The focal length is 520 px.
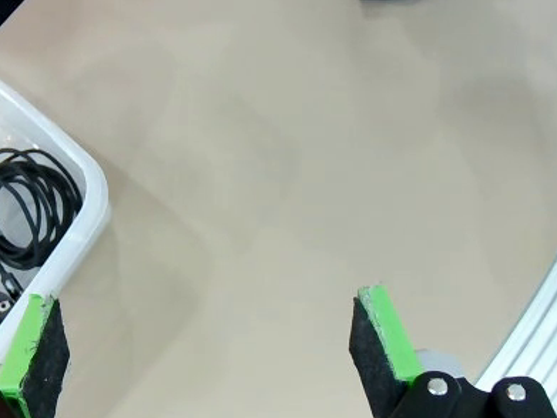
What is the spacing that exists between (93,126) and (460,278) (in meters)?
0.376

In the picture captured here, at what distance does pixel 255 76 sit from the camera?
47.8 centimetres

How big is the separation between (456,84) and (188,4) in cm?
28.1

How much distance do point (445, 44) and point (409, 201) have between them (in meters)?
0.167

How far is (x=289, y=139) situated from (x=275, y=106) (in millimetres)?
34

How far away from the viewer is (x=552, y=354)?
1.990 feet

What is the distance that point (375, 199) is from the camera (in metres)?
0.470

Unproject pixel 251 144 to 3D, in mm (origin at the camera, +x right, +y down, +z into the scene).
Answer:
(-24, -58, 470)

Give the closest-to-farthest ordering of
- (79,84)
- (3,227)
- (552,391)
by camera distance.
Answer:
1. (3,227)
2. (79,84)
3. (552,391)

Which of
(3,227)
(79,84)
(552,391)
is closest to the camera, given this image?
(3,227)

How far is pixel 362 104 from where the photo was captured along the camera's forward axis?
48.0 centimetres

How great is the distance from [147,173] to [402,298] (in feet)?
0.853

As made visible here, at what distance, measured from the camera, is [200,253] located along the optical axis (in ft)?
1.495

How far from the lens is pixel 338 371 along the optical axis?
0.449 meters

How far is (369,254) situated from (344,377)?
113 mm

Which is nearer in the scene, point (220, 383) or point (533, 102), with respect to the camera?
point (220, 383)

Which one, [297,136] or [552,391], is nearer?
[297,136]

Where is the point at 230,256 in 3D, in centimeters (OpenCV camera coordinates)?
(-4.2, 4.2, 45.7)

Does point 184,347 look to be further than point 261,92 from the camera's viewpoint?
No

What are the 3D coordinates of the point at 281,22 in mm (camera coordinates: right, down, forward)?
(6, -183, 487)

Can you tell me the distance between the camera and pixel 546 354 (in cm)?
60.6

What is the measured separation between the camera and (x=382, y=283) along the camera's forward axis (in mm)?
461

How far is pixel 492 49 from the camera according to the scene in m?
0.496
